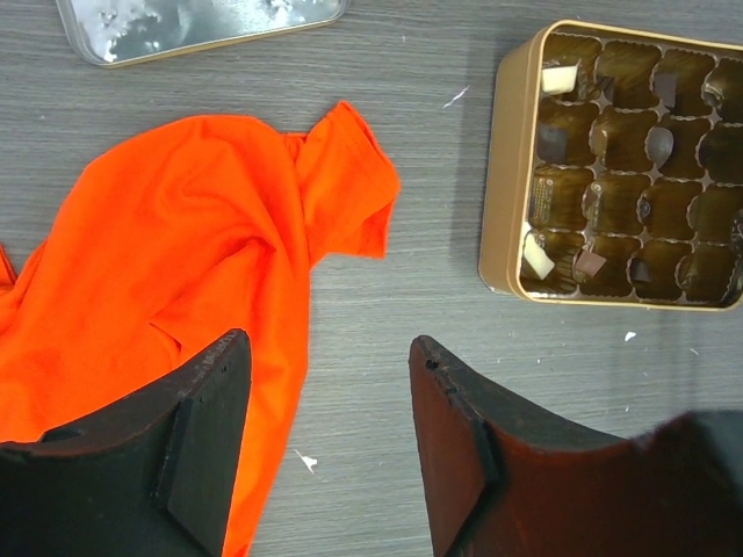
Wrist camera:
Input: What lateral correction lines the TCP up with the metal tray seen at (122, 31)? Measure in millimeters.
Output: For the metal tray seen at (122, 31): 137 millimeters left.
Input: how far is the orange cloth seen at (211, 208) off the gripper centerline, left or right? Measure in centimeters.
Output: Close to 8 centimeters left.
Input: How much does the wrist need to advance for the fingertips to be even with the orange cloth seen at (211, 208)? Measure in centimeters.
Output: 17 centimeters ahead.
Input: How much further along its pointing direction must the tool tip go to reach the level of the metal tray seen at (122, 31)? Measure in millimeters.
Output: That'd be 252 millimeters.
